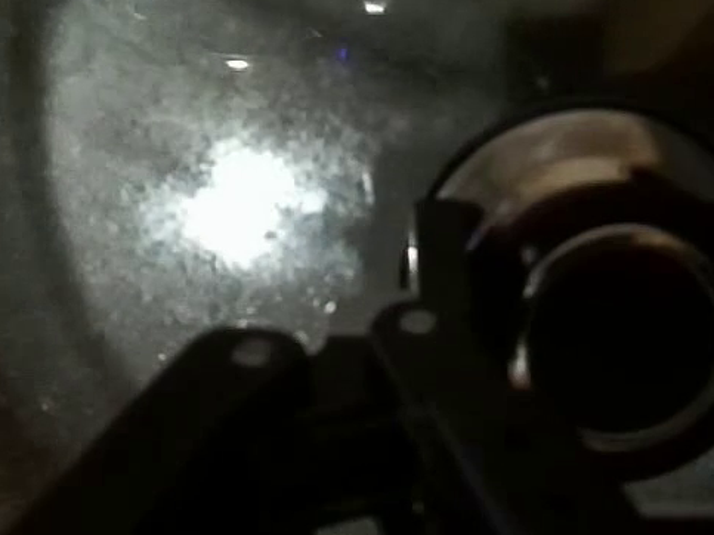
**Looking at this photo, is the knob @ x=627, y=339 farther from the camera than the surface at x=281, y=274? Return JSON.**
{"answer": false}

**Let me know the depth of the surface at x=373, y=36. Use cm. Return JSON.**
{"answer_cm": 25.8}

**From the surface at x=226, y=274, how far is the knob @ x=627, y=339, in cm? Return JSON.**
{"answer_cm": 13.8}

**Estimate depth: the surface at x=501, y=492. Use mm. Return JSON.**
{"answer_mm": 91}

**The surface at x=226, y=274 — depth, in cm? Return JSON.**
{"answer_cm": 26.9}

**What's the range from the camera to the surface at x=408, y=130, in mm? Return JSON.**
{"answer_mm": 263}

